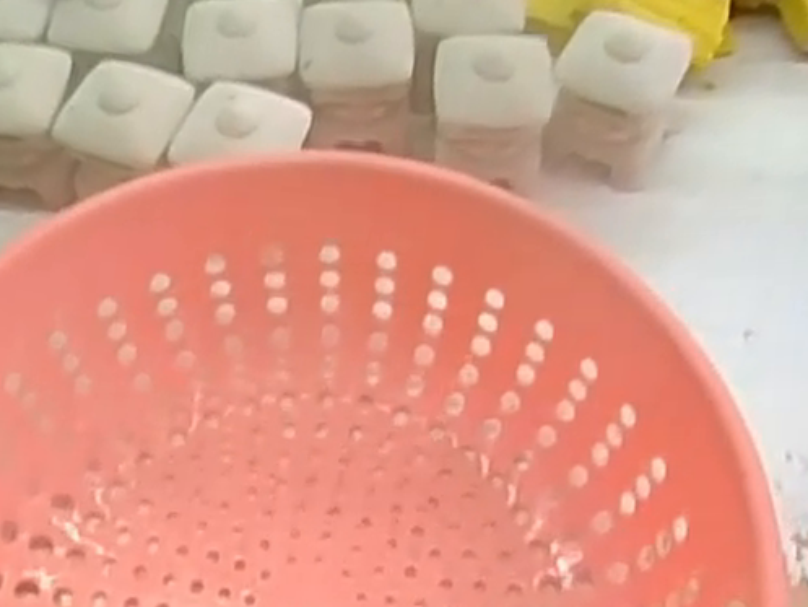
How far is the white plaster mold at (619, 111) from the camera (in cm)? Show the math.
Edge pixels: (673, 29), (614, 186)
Physical size: about 6.0 cm
Size in pixels = sqrt((673 - 614)^2 + (186 - 29)^2) = 168 px
Focal length: about 1200 px
Distance = focal length * physical size / size in pixels = 1200 * 6.0 / 168 = 42.9 cm
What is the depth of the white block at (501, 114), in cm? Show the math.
Edge pixels: (498, 34), (498, 186)
Physical size: about 5.4 cm
Size in pixels = 186 - 34 = 152 px
Distance = focal length * physical size / size in pixels = 1200 * 5.4 / 152 = 42.6 cm
